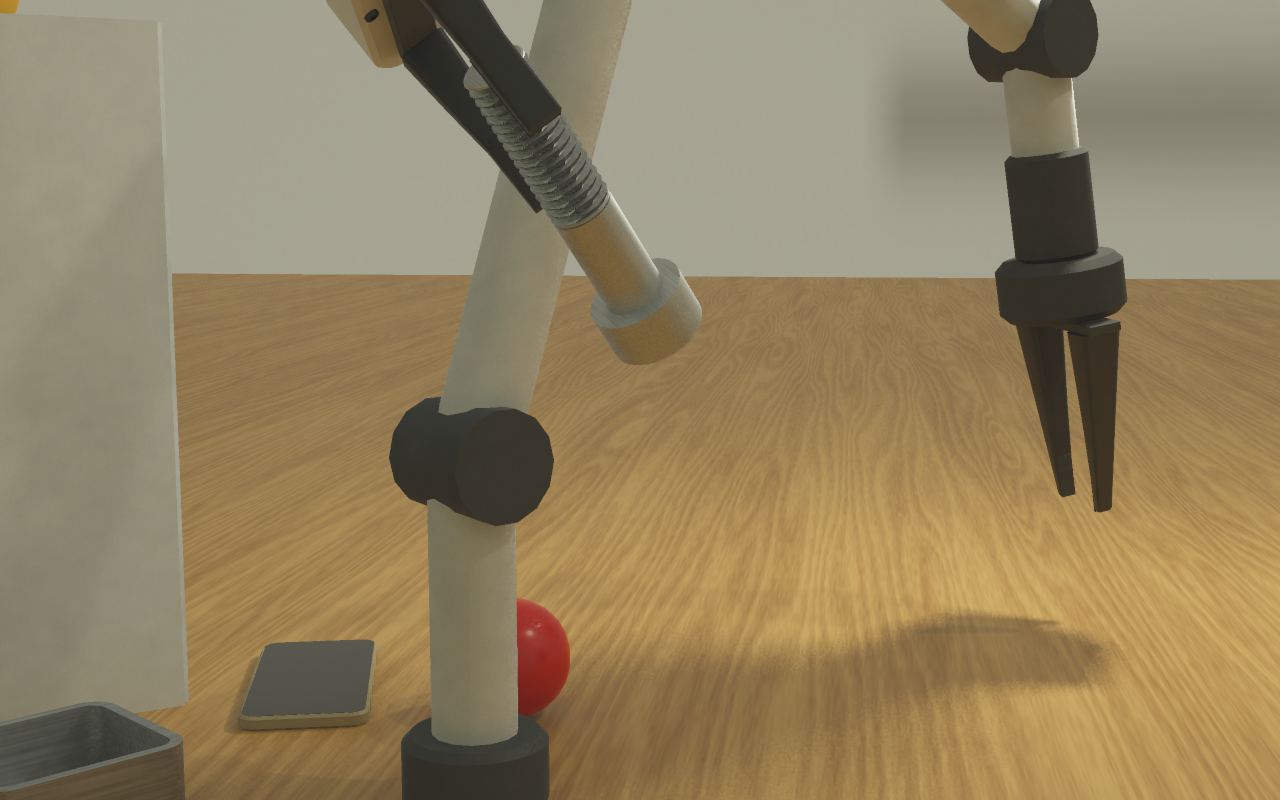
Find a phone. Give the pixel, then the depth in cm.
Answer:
[310, 686], 90.6 cm

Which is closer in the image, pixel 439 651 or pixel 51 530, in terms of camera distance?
pixel 439 651

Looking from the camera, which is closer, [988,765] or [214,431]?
[988,765]

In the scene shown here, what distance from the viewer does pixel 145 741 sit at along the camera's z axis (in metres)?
0.767

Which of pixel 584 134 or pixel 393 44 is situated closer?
pixel 393 44

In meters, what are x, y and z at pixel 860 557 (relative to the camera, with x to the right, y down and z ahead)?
(0.172, 0.123, 1.253)

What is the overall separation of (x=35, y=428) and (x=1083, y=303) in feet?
1.973

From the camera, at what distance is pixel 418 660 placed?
0.983 metres

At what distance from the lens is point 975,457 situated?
1710mm

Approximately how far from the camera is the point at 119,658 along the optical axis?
87.9 centimetres

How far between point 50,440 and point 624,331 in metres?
0.472

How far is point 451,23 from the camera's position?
0.427 m

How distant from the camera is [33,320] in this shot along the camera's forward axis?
836 mm

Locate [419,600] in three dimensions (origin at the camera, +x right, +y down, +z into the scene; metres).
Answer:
(-0.154, 0.140, 1.126)

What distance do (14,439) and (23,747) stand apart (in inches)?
6.39

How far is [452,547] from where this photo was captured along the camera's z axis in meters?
0.721

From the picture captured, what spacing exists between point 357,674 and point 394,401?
125.7cm

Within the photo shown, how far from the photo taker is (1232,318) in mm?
3468
